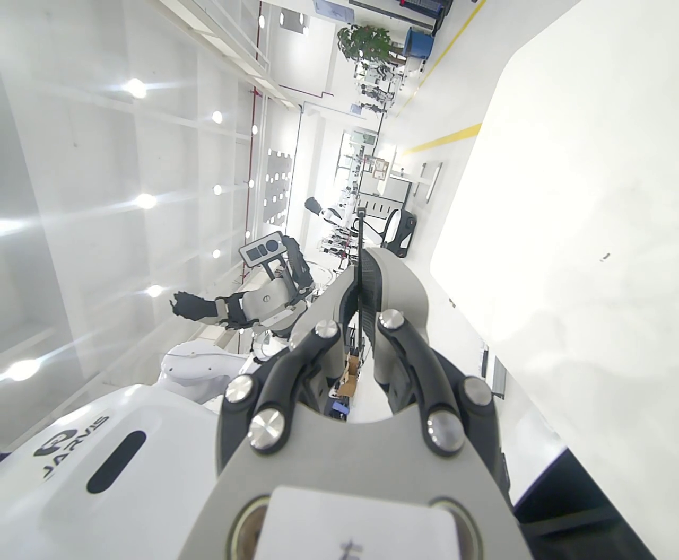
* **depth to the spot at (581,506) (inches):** 20.9
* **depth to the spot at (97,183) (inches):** 147.5
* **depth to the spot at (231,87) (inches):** 230.9
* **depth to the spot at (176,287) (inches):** 216.6
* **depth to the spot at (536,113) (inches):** 17.3
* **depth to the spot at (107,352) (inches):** 170.9
